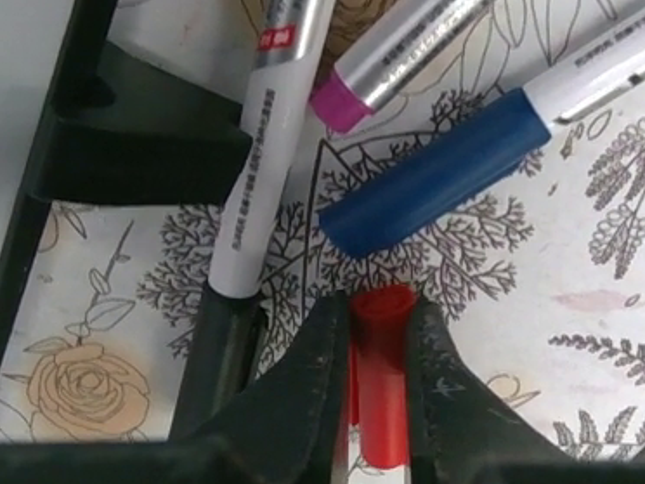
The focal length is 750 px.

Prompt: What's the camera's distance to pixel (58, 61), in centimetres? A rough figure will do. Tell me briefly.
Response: Estimated at 11 centimetres.

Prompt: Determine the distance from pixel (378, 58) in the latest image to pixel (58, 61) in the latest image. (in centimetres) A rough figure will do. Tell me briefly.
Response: Around 5 centimetres.

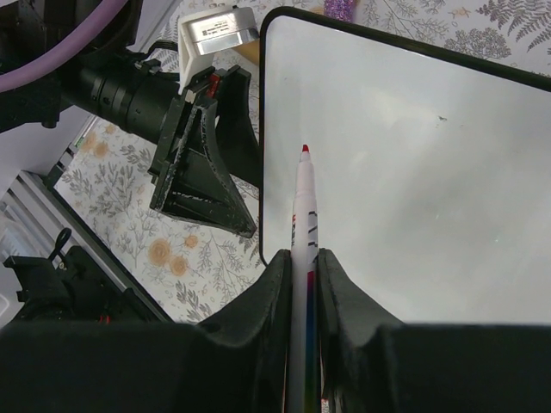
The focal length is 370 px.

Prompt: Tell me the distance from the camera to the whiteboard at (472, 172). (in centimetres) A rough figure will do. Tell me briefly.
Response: Around 23 centimetres.

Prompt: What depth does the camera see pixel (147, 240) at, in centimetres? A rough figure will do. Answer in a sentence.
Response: The camera is 57 centimetres from pixel (147, 240).

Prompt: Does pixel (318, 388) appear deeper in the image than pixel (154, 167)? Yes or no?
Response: no

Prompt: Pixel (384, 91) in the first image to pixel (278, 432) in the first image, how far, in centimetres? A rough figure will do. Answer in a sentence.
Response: I'd say 6 centimetres.

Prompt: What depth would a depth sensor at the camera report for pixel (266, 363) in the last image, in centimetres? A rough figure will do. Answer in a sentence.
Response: That's 6 centimetres.

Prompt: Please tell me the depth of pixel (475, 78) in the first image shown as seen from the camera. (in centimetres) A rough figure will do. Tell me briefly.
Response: Roughly 13 centimetres.

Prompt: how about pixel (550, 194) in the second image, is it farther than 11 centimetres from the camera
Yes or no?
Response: yes

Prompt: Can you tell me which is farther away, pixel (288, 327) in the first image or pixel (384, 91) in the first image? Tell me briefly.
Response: Pixel (288, 327) in the first image, I'd say.

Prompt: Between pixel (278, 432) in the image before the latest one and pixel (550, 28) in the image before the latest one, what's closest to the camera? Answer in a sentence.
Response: Pretty sure it's pixel (278, 432) in the image before the latest one.

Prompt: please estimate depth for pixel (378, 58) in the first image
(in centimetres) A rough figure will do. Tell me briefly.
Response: Estimated at 12 centimetres.

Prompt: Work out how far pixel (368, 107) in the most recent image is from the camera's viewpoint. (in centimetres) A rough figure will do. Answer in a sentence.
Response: Pixel (368, 107) in the most recent image sits about 26 centimetres away.

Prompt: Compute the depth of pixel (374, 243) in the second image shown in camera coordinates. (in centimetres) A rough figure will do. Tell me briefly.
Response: Roughly 33 centimetres.

